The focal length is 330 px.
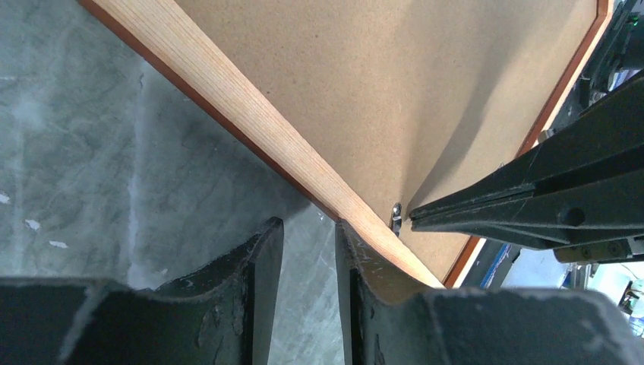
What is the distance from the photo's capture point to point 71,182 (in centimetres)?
9.7

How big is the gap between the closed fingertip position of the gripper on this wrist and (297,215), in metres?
0.01

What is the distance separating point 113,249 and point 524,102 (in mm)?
297

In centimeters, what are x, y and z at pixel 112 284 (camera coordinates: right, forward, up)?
(-2.2, 3.5, -1.1)

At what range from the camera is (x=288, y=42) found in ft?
0.39

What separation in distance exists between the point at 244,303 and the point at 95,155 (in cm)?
6.7

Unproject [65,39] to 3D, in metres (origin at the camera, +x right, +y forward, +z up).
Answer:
(-0.069, 0.087, 0.039)

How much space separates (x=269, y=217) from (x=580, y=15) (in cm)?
33.7

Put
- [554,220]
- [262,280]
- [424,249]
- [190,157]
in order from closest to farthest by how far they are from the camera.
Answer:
[262,280]
[190,157]
[554,220]
[424,249]

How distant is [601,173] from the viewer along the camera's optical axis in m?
0.13

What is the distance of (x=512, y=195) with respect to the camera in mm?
156

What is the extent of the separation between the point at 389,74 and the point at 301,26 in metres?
0.06

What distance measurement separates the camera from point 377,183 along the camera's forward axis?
17.5 centimetres

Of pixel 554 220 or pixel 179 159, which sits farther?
pixel 554 220

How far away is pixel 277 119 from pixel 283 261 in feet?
0.25

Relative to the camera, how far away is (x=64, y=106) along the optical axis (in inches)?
3.58

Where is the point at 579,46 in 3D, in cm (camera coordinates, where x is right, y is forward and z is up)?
(24.6, 31.0, 13.2)

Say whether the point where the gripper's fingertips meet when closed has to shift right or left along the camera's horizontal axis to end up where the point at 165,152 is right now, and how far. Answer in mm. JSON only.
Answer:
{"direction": "left", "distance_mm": 47}

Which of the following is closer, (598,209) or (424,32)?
(598,209)

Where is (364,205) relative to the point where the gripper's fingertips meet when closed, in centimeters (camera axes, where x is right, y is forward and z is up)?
(2.7, 1.0, 0.7)

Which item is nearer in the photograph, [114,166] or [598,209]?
[114,166]

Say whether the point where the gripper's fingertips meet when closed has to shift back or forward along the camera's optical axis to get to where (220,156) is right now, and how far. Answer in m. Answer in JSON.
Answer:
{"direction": "back", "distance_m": 0.024}

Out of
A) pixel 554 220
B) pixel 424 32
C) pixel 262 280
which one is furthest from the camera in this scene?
pixel 424 32

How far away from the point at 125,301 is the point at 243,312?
0.138ft

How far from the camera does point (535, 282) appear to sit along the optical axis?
0.52m

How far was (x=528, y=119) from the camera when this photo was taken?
281 millimetres

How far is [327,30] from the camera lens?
0.422ft
